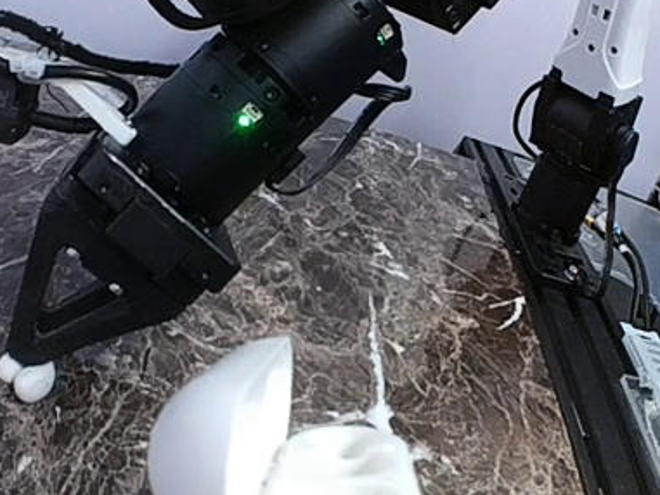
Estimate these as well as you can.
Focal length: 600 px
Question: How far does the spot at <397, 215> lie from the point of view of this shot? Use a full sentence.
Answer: The spot at <397, 215> lies at roughly 47.1 centimetres from the camera.

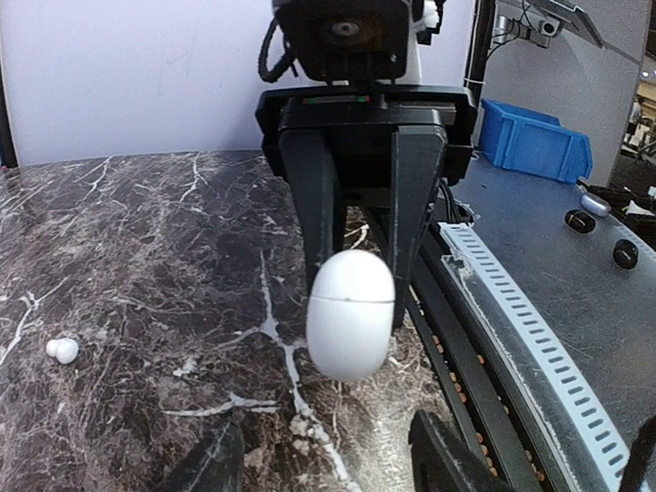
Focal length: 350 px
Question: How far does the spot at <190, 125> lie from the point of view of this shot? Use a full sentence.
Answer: The spot at <190, 125> lies at roughly 62.1 centimetres from the camera.

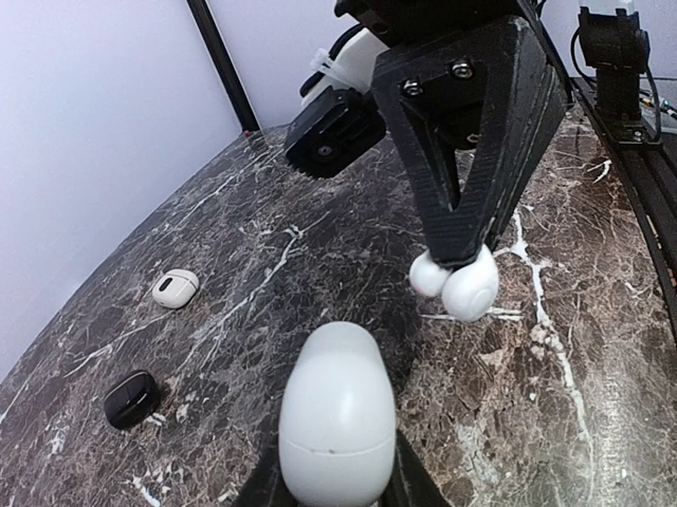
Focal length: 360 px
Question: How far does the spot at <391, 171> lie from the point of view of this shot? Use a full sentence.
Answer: The spot at <391, 171> lies at roughly 42.4 centimetres from the camera.

